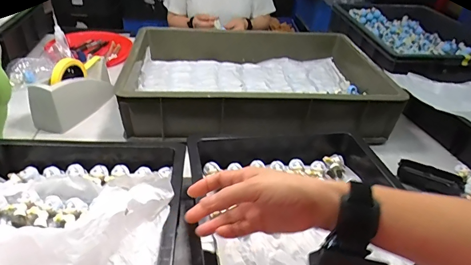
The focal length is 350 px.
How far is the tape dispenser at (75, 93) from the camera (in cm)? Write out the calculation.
Edge pixels: (31, 118), (113, 86)
True size ≈ 19.3 cm
Apparent size = √((113 - 31)² + (118 - 86)²) = 88 px
Depth = focal length × true size / apparent size = 350 × 19.3 / 88 = 76.8 cm
